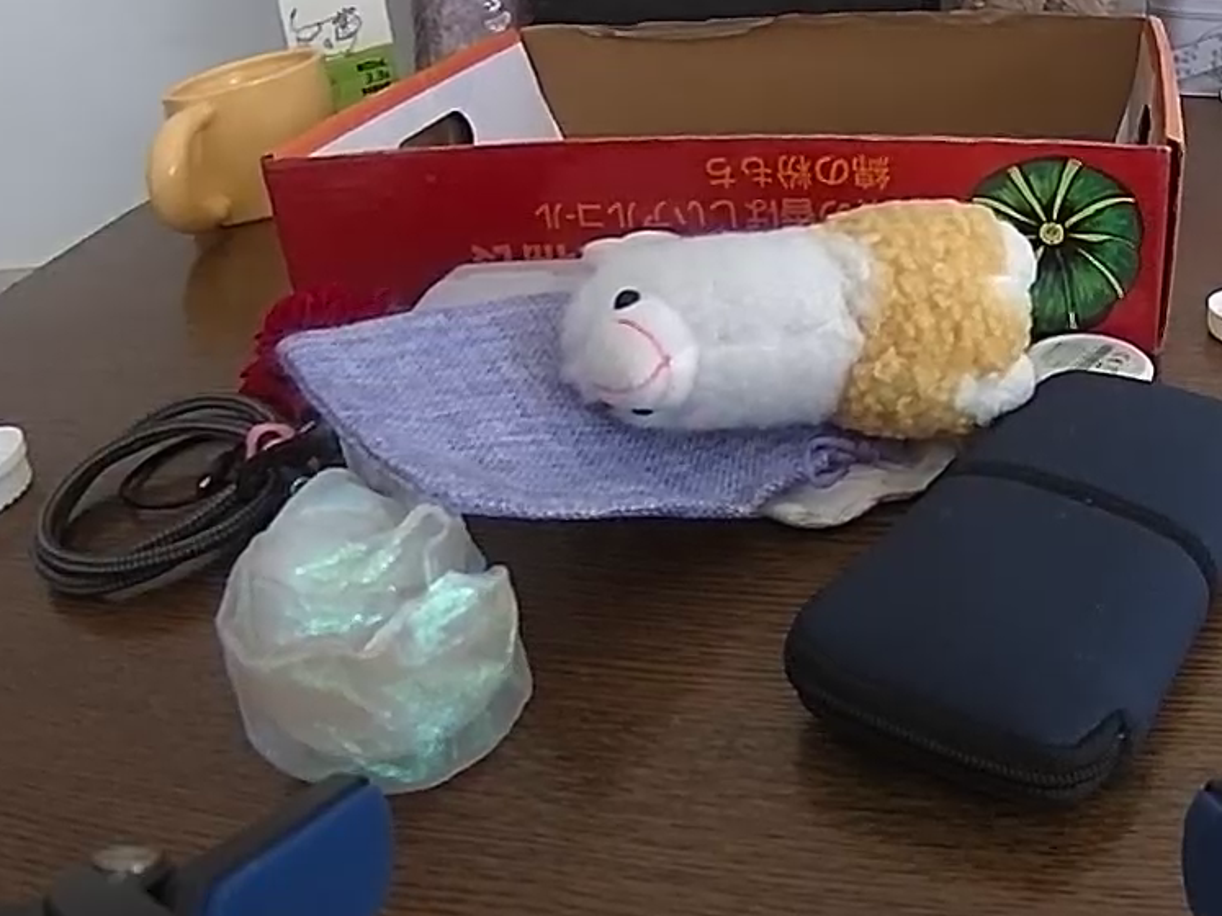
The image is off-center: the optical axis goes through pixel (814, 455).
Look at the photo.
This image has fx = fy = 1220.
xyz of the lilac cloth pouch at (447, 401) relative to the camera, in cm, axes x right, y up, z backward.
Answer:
(-8.4, 2.4, -28.8)
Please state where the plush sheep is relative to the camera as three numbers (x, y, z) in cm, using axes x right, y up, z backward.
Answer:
(1.9, 4.3, -28.3)
